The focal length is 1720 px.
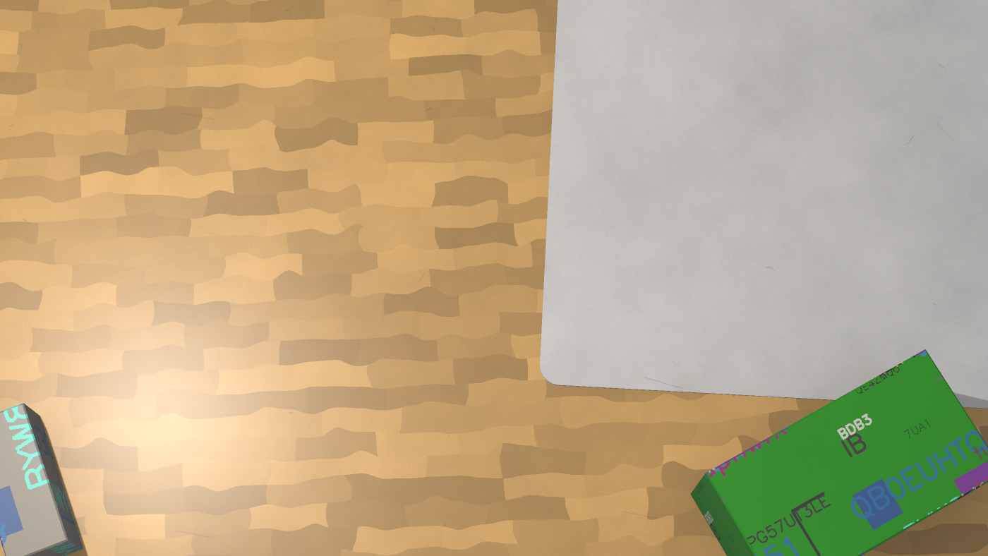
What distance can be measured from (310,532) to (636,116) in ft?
0.935

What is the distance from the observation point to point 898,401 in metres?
0.831

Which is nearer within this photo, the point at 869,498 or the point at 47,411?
the point at 869,498

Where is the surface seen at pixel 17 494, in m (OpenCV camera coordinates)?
(-0.236, 0.107, 0.852)

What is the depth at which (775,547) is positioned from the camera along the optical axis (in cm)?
81.2

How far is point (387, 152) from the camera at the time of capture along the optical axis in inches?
36.94

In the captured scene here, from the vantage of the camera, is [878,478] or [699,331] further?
[699,331]

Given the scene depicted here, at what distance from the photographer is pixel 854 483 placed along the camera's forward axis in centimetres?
82.0

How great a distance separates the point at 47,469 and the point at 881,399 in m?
0.413

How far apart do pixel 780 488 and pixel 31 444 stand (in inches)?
14.54

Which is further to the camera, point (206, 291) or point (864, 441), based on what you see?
point (206, 291)

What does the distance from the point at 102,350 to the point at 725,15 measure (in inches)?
15.22

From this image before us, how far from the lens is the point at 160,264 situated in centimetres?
92.1

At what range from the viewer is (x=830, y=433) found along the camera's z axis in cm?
82.7

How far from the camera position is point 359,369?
2.969 ft

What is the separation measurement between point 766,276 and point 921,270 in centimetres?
8.3

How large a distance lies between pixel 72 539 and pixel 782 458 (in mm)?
352

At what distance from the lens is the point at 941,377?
835 millimetres

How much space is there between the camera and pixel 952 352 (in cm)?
90.7

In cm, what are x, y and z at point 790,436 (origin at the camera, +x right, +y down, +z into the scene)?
(14.2, 7.6, 82.7)

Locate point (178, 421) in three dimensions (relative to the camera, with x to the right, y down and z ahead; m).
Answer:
(-0.164, 0.075, 0.897)
